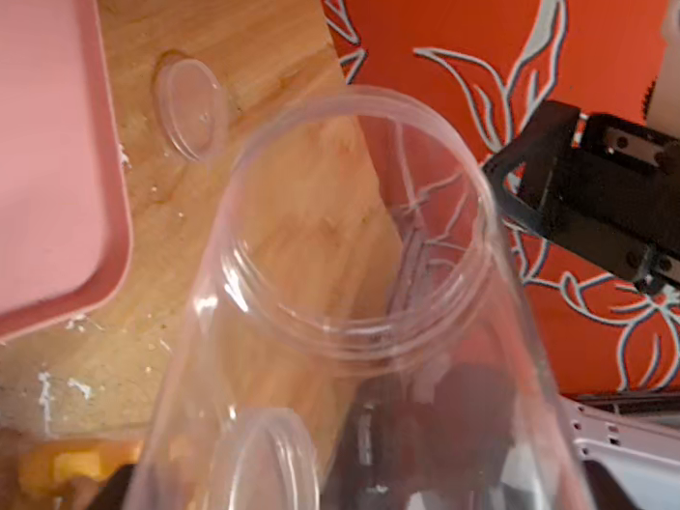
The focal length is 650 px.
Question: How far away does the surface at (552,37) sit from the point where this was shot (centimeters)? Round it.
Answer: 70 cm.

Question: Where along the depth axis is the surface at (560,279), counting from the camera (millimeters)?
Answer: 852 mm.

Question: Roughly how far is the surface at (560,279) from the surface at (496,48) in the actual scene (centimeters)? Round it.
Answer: 30 cm.

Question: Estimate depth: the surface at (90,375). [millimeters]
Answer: 336 mm.

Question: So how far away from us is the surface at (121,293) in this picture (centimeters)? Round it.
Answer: 36 cm.

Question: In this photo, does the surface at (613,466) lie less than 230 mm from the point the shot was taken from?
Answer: No.

